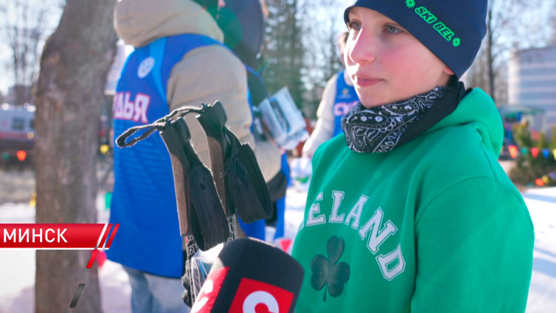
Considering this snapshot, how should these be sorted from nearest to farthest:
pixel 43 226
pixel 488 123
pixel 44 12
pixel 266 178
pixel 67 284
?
1. pixel 488 123
2. pixel 43 226
3. pixel 266 178
4. pixel 67 284
5. pixel 44 12

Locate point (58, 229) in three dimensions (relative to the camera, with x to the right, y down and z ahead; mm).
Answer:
(-584, 195, 1459)

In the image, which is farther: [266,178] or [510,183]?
[266,178]

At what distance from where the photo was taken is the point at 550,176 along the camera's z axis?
11.4 metres

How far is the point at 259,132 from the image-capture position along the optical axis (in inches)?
130

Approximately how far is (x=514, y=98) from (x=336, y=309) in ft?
117

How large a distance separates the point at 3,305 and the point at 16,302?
86 millimetres

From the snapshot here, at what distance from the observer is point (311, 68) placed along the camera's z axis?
28.9 meters

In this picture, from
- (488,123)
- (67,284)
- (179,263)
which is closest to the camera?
(488,123)

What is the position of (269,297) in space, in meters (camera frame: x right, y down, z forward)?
(-0.01, 0.23, 0.86)

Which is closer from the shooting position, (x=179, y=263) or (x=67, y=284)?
(x=179, y=263)

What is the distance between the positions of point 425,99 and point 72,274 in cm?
300

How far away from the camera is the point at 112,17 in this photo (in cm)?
353

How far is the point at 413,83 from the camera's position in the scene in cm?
120

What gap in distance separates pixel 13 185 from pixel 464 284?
15.5 m

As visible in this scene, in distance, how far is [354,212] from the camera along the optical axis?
1221 mm

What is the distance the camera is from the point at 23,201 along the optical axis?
11.7 m

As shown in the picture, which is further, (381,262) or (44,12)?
(44,12)

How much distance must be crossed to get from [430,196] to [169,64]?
1589 mm

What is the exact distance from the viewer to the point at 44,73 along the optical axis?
11.1 feet

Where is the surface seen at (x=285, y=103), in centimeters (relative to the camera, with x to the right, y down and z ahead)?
(6, -36, 353)

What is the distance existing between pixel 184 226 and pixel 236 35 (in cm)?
268

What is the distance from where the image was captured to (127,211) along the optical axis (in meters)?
2.41
